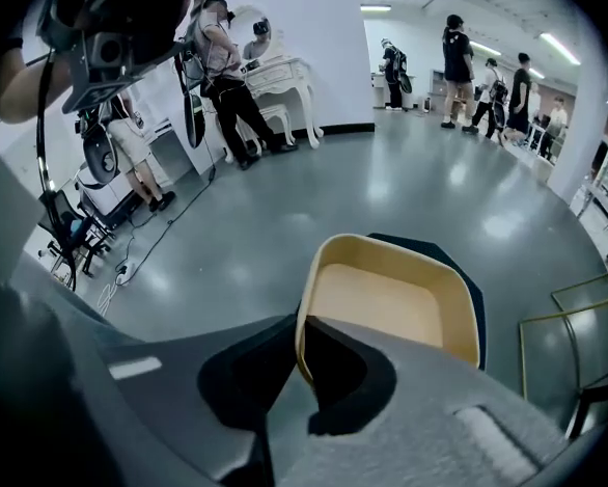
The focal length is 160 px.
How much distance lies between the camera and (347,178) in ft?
2.72

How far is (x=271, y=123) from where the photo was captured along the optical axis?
4.788 ft

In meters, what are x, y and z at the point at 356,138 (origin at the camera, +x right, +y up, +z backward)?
(0.488, 0.967, -1.255)

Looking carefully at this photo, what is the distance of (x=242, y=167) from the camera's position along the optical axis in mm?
1213

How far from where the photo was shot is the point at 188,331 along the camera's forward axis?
16.92 inches

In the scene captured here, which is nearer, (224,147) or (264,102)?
(264,102)

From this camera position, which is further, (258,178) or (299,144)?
(299,144)

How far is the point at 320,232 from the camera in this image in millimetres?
612

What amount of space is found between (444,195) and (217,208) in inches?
50.14

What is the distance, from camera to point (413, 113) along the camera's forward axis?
1.99 m

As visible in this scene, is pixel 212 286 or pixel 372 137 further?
pixel 372 137

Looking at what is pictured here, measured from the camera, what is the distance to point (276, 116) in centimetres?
140.4

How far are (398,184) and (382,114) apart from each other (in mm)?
2330

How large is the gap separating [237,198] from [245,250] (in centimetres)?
46.7

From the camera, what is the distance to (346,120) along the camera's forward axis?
1.30 m

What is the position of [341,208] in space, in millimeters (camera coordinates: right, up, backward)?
(168, 156, -678)

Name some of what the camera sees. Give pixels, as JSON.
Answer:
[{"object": "container", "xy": [391, 301]}]

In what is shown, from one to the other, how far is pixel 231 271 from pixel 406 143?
1.56m
